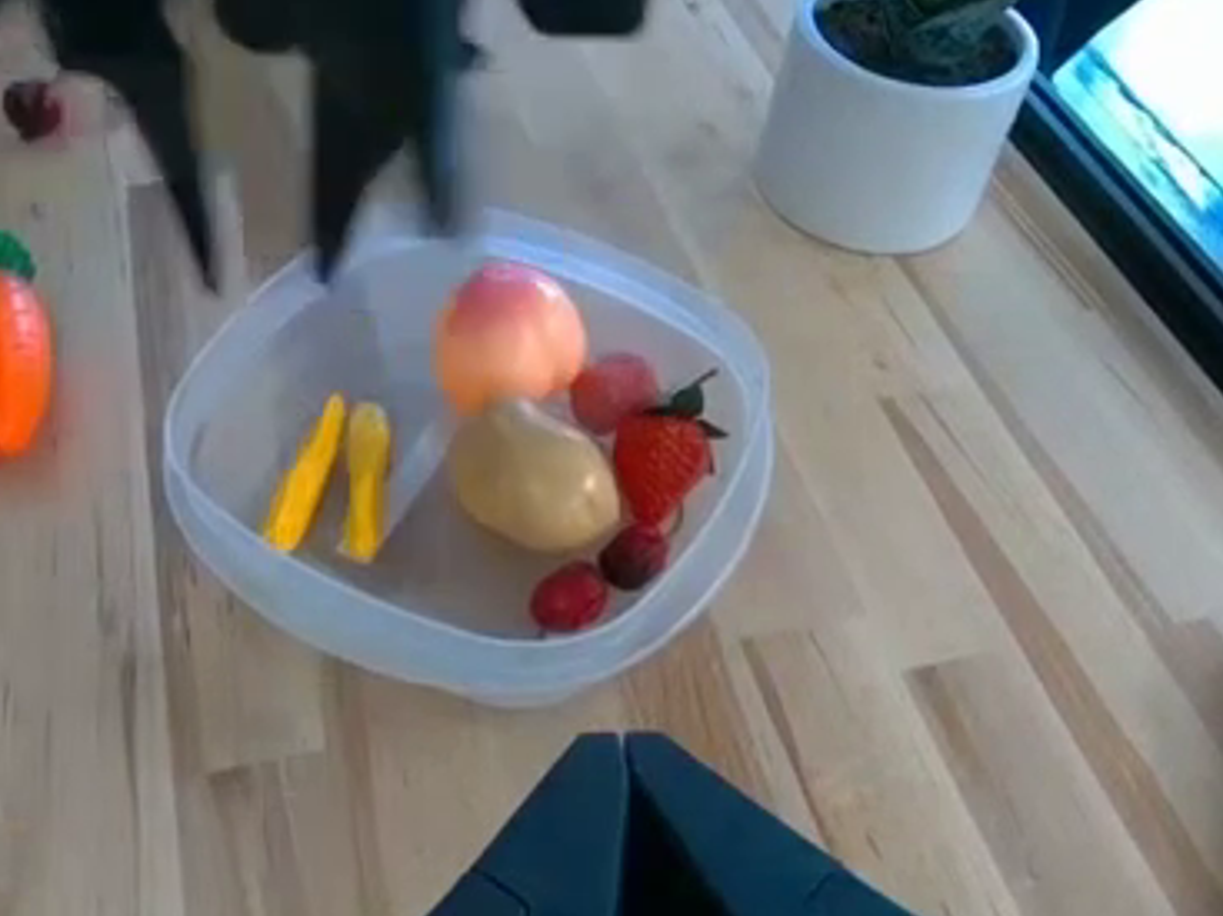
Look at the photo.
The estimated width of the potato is 4.0cm.
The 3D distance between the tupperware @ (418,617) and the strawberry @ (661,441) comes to 10.2cm.
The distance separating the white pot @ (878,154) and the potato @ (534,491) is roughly 24.2cm.
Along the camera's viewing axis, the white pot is 45.4cm out.
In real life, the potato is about 6.1cm long.
